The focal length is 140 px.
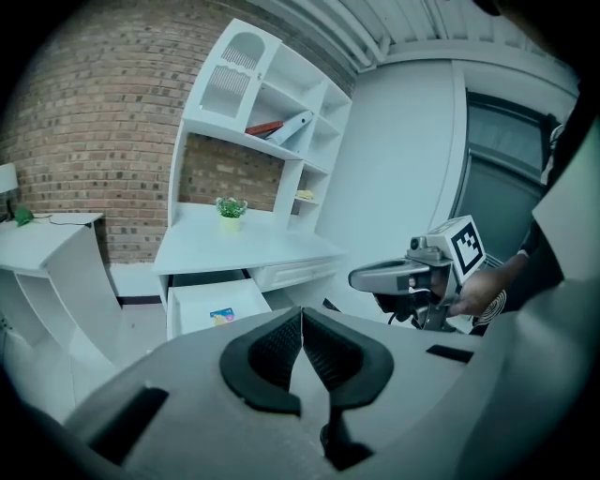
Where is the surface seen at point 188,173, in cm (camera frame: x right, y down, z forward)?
(-71.5, -41.1, 72.9)

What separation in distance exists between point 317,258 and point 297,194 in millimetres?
493

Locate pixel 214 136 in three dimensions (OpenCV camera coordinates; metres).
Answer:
(-0.515, -0.608, 0.666)

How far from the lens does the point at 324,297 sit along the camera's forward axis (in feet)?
3.581

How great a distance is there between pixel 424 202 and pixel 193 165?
156.4cm

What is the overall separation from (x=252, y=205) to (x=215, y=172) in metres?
0.381

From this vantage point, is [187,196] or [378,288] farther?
[187,196]

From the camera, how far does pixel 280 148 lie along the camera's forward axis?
0.739 meters

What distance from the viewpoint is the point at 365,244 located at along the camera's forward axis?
3.667 feet

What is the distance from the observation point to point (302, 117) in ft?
2.366

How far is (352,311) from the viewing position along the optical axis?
1187 millimetres

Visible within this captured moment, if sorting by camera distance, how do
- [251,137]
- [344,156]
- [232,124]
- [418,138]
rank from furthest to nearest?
1. [344,156]
2. [418,138]
3. [251,137]
4. [232,124]

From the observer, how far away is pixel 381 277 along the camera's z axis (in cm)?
16.0

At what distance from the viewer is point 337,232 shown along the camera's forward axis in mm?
1304

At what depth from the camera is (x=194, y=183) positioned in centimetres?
77.7

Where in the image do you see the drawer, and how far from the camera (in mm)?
[192,305], 459 mm

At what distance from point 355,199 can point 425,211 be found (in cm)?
56.0

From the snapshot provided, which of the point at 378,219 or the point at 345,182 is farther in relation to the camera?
the point at 345,182

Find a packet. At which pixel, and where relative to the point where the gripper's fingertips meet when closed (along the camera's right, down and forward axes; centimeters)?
(220, 317), offset (-31.5, 25.6, 35.6)
